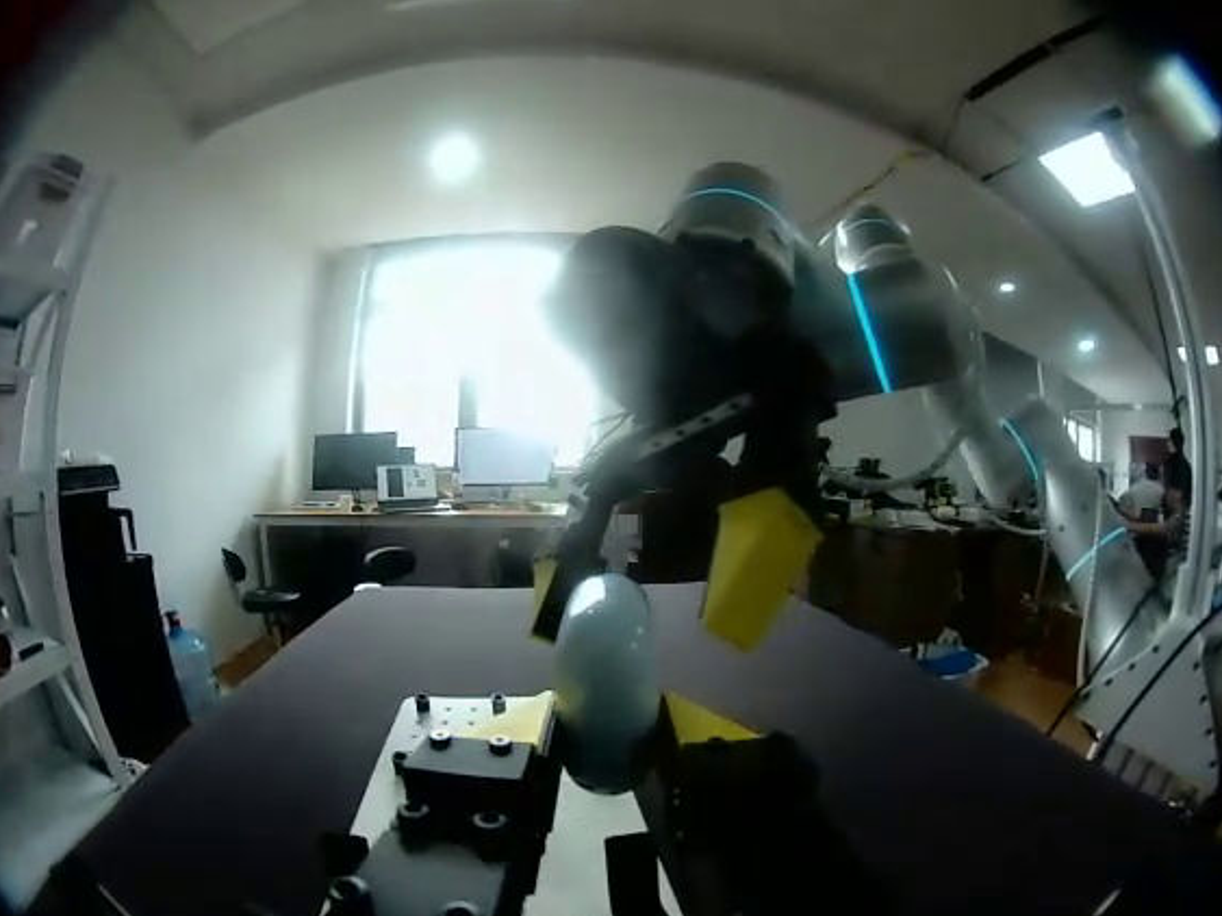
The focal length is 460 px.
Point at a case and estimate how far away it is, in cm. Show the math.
Position in the image: (604, 656)
Endpoints: (554, 688), (653, 676)
Size in pixels = √((653 - 554)² + (688 - 676)²) = 100 px
Real size ≈ 2.4 cm
Distance from the camera = focal length × real size / size in pixels = 460 × 2.4 / 100 = 11.0 cm
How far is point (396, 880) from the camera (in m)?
0.047
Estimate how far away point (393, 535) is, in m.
2.456
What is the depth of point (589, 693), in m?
0.101
